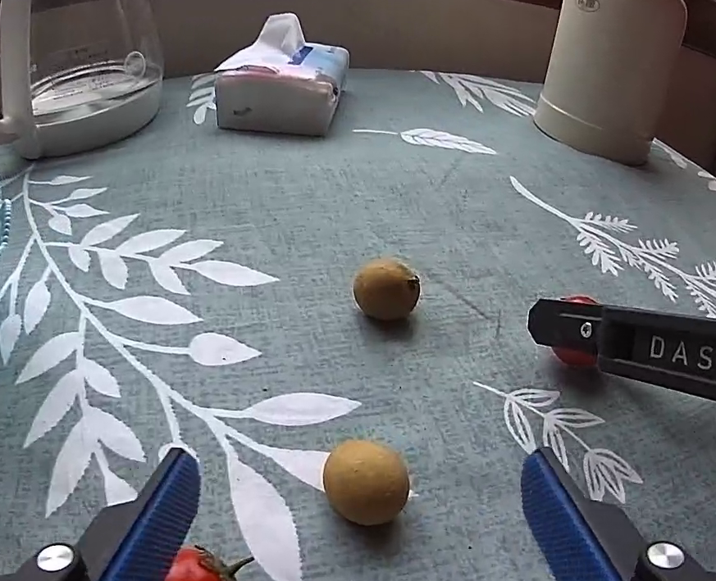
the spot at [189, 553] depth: 116mm
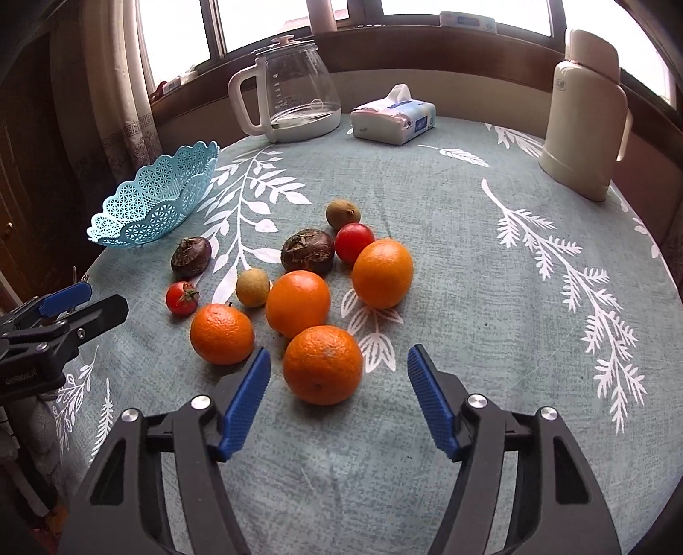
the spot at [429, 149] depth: 317mm
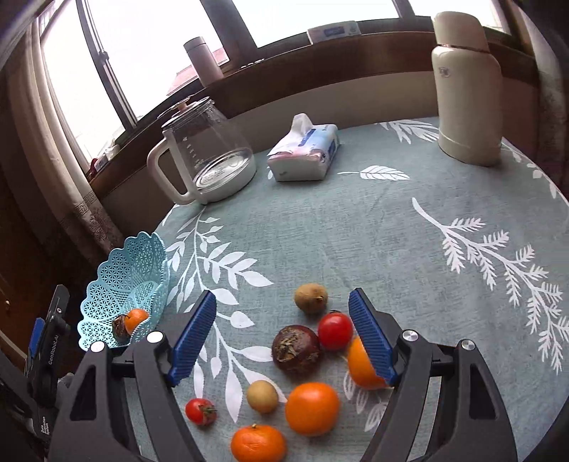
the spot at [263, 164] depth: 453mm
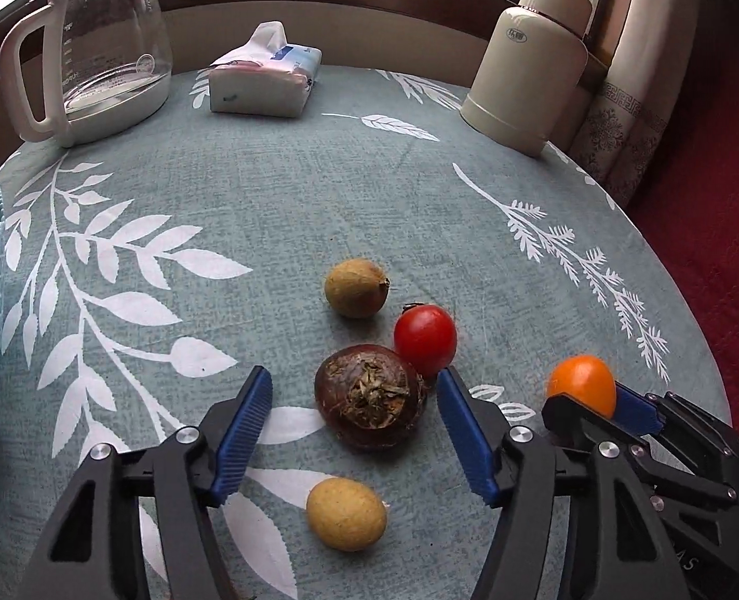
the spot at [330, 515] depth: 83mm
